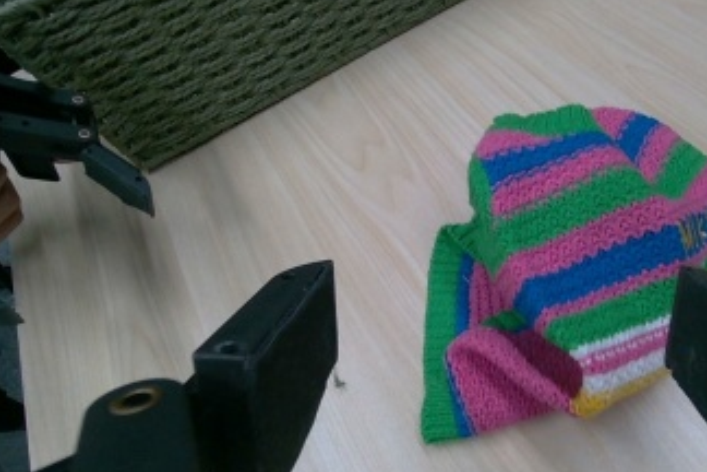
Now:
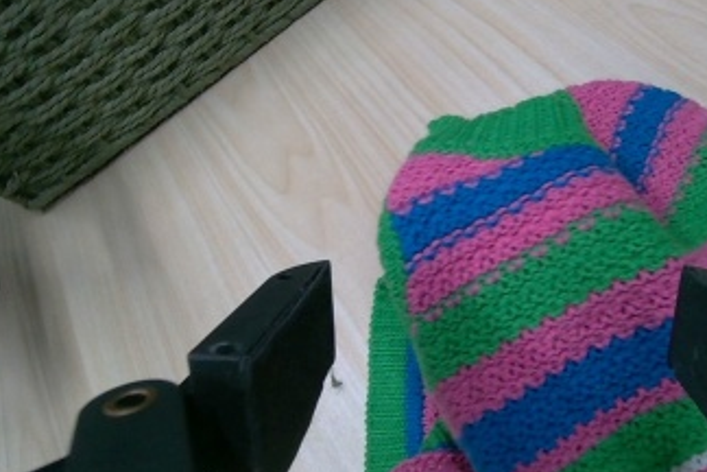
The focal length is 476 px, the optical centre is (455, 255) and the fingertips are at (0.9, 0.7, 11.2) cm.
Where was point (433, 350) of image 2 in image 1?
[505, 238]
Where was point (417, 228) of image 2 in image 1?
[499, 167]
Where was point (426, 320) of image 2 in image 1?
[503, 219]
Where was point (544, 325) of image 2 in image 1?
[577, 226]
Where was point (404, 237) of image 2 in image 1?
[490, 171]
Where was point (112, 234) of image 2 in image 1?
[211, 193]
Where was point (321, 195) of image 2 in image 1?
[391, 173]
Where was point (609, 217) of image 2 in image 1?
[616, 170]
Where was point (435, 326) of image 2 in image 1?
[508, 224]
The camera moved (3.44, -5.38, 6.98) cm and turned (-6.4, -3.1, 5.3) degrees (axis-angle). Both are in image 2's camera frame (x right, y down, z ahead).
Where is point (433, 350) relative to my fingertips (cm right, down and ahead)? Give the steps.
Match in image 1: (505, 238)
Lens distortion: small
With the camera's turn undone = (505, 238) rotated by (6.4, 3.1, -5.3) degrees = (528, 178)
Parallax in y = 178 - 350 = -172 px
Pixels from centre = 178 - 255 = -77 px
Depth = (focal length * move down - pixels from centre * move ahead) / parallax = (476 * (-5.38) - (-77) * 6.98) / (-172) = (-2560.88 - (-537.46)) / (-172) = -2023.42 / (-172) = 11.8 cm
Right of the camera = (x - centre x) * depth / focal length = (433 - 455) * 11.8 / 476 = -0.5 cm
Down from the camera = (y - centre y) * depth / focal length = (350 - 255) * 11.8 / 476 = 2.4 cm
Offset = (right, down, depth) - fingertips = (-0.5, 2.4, 11.8) - (0.9, 0.7, 11.2) = (-1.4, 1.7, 0.6) cm
Between the fingers? maybe
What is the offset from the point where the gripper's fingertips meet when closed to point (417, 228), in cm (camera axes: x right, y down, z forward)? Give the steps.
Match in image 1: (499, 167)
Lens distortion: small
With the camera's turn undone = (499, 167) rotated by (6.4, 3.1, -5.3) degrees = (516, 105)
Parallax in y = 105 - 228 = -123 px
Pixels from centre = 105 - 255 = -150 px
Depth = (focal length * move down - pixels from centre * move ahead) / parallax = (476 * (-5.38) - (-150) * 6.98) / (-123) = (-2560.88 - (-1047)) / (-123) = -1513.88 / (-123) = 12.3 cm
Right of the camera = (x - centre x) * depth / focal length = (417 - 455) * 12.3 / 476 = -1.0 cm
Down from the camera = (y - centre y) * depth / focal length = (228 - 255) * 12.3 / 476 = -0.7 cm
Offset = (right, down, depth) - fingertips = (-1.0, -0.7, 12.3) - (0.9, 0.7, 11.2) = (-1.9, -1.4, 1.1) cm
Between the fingers? maybe
